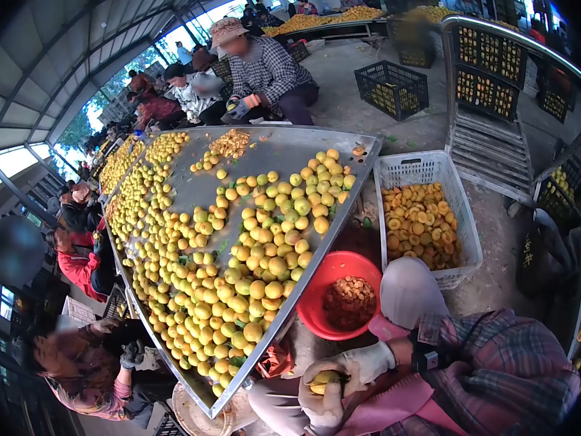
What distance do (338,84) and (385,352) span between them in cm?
219.6

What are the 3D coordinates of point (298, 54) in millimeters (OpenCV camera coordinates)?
(127, -2296, 2515)

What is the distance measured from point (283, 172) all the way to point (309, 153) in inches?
5.31

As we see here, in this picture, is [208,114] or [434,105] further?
[208,114]

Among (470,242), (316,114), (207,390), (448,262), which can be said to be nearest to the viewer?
(207,390)

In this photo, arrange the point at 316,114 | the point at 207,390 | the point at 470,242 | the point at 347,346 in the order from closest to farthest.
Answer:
1. the point at 207,390
2. the point at 470,242
3. the point at 347,346
4. the point at 316,114

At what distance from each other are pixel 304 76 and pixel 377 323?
136.9cm

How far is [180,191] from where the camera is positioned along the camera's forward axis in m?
1.126

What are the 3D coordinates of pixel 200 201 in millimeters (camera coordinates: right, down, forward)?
(-420, -80, 988)

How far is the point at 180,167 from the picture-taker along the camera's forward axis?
4.219 feet

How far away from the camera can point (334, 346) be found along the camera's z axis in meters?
0.782

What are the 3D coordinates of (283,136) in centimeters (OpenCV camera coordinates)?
(-3.0, -37.9, 99.0)

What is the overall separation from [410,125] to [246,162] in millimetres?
1095

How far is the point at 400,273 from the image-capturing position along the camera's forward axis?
45.9cm

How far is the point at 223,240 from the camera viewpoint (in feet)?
2.640

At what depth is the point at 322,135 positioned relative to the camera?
2.858 ft

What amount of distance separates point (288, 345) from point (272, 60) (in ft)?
4.622

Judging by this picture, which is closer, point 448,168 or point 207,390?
point 207,390

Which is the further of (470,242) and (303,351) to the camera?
(303,351)

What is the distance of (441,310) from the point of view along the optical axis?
1.287ft

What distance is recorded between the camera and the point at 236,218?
0.855 metres

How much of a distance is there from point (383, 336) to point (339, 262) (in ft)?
1.083

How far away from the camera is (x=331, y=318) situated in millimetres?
832
